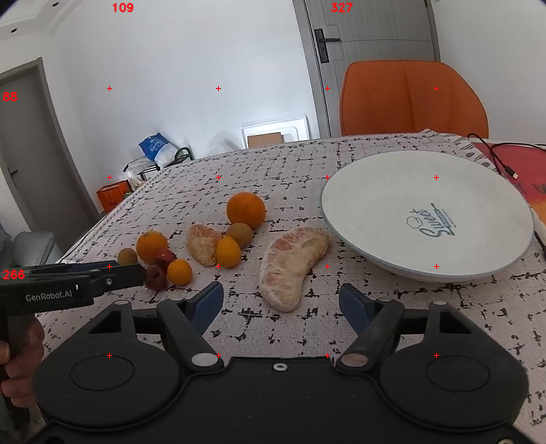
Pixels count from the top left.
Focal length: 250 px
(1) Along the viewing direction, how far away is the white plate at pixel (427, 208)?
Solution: Roughly 0.235 m
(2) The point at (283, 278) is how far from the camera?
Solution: Roughly 0.192 m
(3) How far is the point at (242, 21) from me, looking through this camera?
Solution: Roughly 1.266 m
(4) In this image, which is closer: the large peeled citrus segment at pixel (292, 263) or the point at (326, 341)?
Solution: The point at (326, 341)
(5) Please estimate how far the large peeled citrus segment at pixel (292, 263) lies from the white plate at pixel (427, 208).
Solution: Roughly 0.154 m
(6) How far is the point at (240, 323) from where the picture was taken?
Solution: Roughly 0.181 m
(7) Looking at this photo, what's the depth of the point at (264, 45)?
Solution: Roughly 1.360 m
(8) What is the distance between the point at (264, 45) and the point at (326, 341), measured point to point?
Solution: Roughly 1.745 m
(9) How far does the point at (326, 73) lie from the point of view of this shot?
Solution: Roughly 1.398 m
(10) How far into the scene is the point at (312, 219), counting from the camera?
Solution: Roughly 0.271 m
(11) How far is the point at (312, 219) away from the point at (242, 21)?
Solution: Roughly 1.694 m
